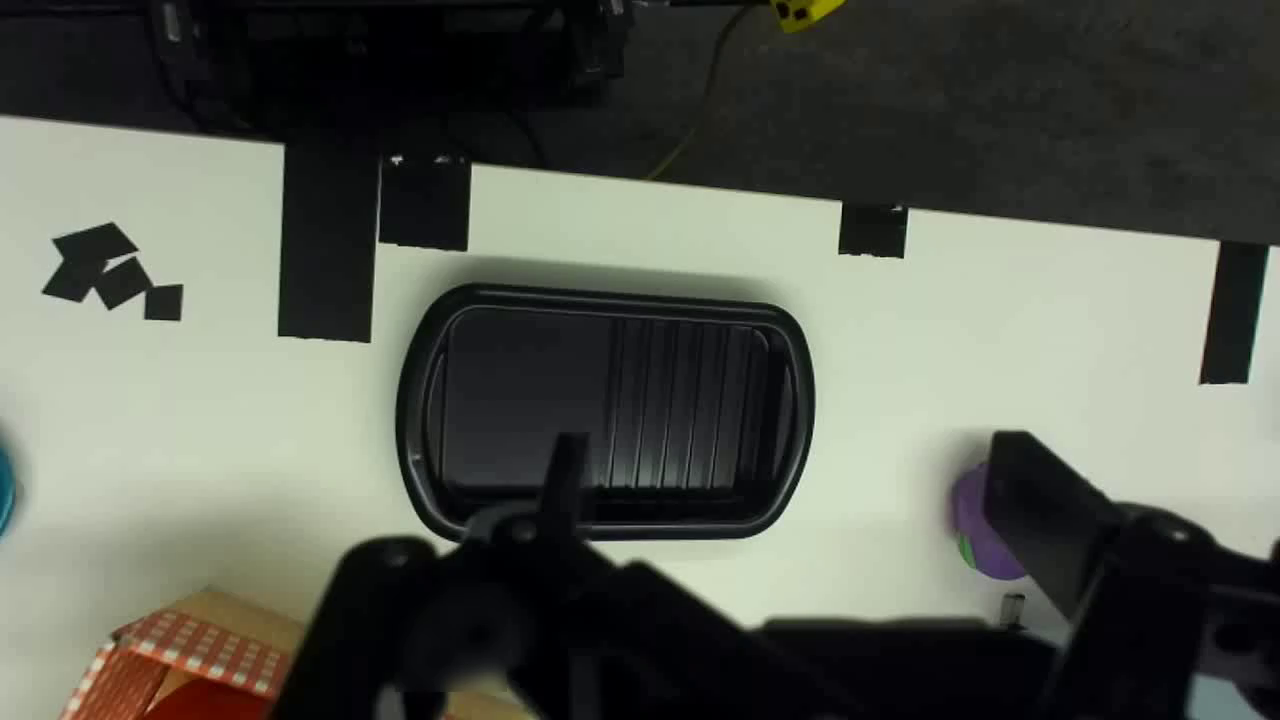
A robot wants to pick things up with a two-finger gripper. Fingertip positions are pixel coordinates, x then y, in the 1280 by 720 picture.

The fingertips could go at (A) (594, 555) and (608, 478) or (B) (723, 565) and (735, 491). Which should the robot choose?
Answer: A

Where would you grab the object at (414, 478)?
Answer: [[601, 547], [606, 488]]

